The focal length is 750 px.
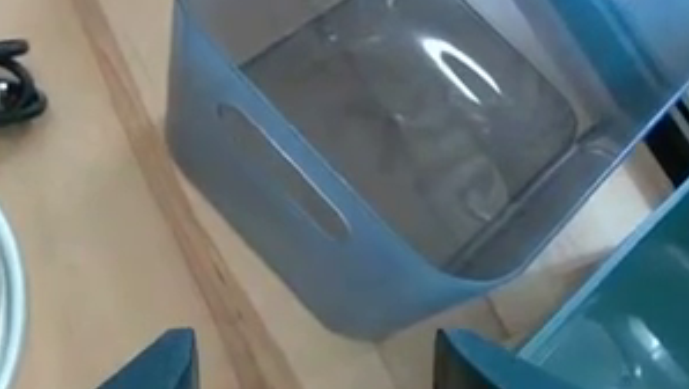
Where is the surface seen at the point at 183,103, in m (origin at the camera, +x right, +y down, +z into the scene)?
(-0.054, -0.030, 0.250)

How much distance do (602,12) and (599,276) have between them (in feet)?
0.489

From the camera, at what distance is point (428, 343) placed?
0.947 ft

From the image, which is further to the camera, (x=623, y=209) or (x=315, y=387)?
(x=623, y=209)

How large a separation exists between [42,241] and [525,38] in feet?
0.803

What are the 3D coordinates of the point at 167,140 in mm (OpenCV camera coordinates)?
(-68, -21, 282)

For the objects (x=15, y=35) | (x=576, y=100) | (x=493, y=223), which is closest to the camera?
(x=15, y=35)

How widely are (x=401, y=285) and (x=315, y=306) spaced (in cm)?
5.3

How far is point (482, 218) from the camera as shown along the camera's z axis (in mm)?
326

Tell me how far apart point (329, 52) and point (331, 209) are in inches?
5.08

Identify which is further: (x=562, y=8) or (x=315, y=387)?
(x=562, y=8)

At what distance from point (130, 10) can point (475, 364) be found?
26.3cm

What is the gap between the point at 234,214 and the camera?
27.2 centimetres

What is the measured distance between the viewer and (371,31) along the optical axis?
13.95 inches

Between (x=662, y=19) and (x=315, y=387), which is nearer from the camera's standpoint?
(x=315, y=387)

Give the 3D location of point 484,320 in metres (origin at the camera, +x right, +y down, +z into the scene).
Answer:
(0.055, 0.050, 0.303)

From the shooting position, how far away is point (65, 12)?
0.984ft

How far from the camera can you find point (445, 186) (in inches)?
12.89

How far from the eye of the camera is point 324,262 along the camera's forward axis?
246mm

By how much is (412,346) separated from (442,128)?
10.4 centimetres

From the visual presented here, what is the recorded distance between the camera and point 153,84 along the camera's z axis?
0.981 ft

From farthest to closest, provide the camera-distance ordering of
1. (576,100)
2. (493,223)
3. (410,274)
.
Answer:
(576,100), (493,223), (410,274)

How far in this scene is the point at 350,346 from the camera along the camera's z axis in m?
0.277
